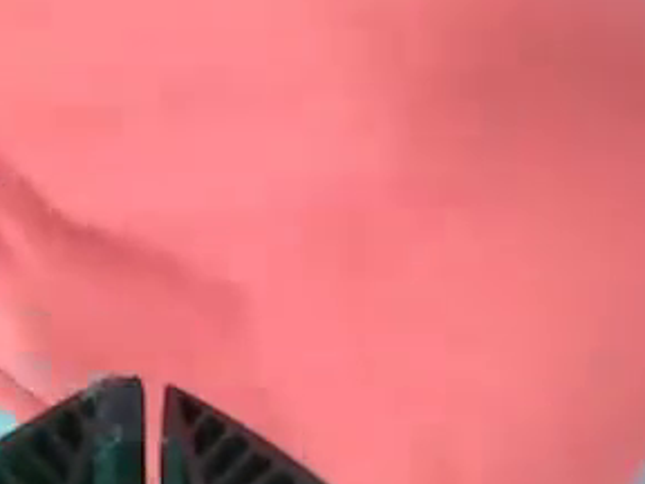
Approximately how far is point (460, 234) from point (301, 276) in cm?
3.4

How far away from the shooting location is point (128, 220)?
20.5cm

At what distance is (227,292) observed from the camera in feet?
0.703

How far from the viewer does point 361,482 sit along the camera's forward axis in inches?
9.34

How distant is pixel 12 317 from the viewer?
21.2cm

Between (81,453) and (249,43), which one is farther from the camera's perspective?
(249,43)

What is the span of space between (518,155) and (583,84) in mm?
18

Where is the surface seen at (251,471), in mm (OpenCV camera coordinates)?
(-8, 27, 117)

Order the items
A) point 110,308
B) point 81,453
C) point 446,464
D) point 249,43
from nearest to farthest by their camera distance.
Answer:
point 81,453 → point 249,43 → point 110,308 → point 446,464

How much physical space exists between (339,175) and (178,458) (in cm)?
9.6

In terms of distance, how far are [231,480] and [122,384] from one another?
0.025 meters

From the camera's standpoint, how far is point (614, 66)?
20.1cm

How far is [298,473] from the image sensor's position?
0.114 m

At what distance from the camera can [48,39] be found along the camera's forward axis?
0.619ft

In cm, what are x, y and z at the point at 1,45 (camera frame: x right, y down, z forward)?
(-6.1, -3.8, 18.8)

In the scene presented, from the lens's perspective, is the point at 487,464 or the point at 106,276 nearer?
the point at 106,276

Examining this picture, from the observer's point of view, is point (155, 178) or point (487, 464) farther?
point (487, 464)

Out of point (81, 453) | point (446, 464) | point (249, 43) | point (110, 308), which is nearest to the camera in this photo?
point (81, 453)

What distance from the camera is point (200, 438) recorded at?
0.409 ft

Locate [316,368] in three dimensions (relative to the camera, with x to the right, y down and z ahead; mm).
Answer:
(-1, 28, 224)

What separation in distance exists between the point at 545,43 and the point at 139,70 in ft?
0.255

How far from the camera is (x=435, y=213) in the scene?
211 millimetres
